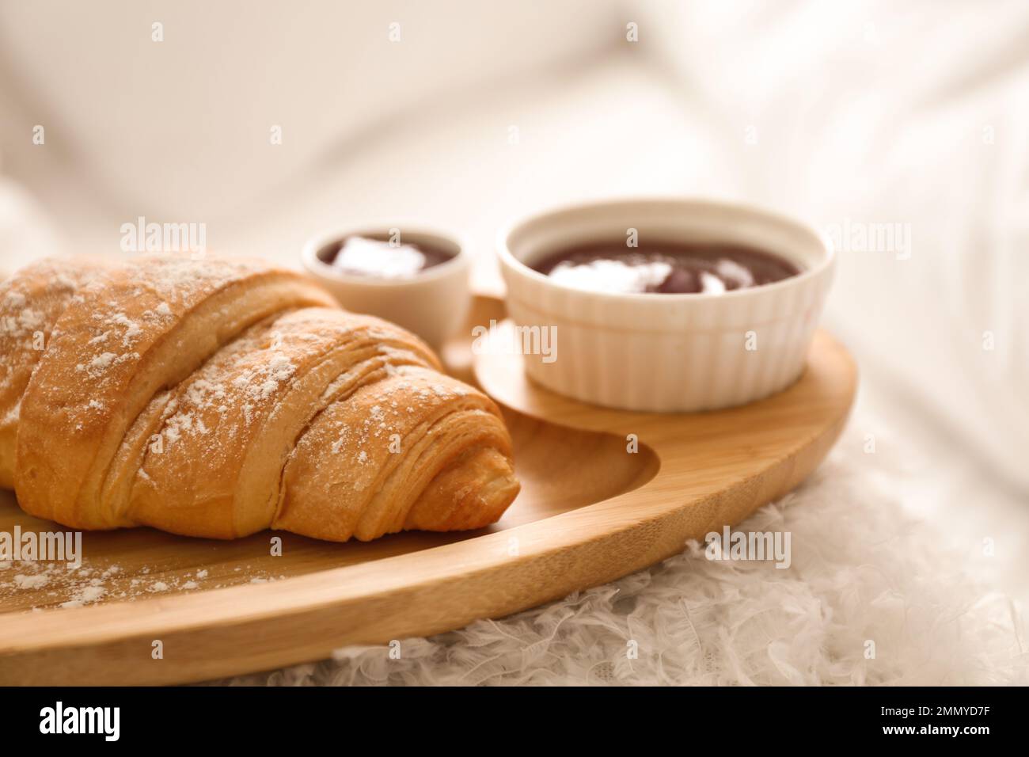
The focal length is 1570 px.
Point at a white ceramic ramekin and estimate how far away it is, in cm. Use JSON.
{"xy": [668, 325], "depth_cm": 42.0}
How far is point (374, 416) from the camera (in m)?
0.380
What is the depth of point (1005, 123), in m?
0.512
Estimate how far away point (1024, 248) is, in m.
0.484
